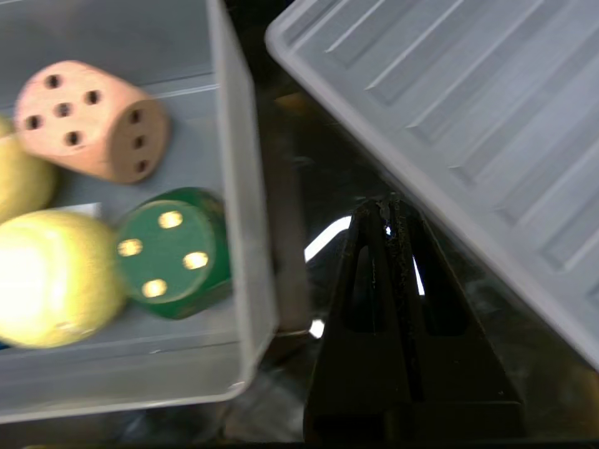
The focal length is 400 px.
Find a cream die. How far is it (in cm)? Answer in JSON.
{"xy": [93, 121], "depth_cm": 18.3}
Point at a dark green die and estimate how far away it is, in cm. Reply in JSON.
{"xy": [174, 253], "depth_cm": 17.3}
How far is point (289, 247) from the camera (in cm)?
22.7
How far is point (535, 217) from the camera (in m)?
0.210
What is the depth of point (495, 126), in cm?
21.6
